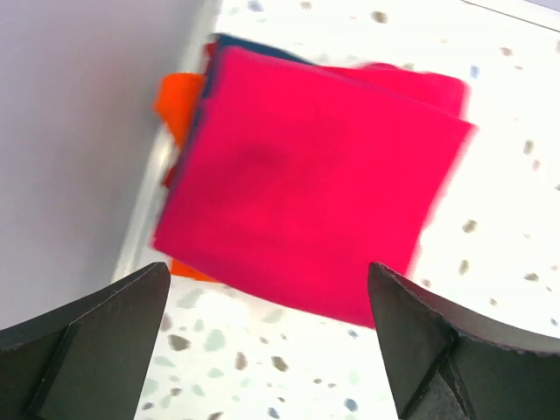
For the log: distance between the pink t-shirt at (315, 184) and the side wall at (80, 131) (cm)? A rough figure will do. ~18 centimeters.
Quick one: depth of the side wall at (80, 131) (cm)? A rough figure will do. ~25 centimeters.
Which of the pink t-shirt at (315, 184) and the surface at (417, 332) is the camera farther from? The pink t-shirt at (315, 184).
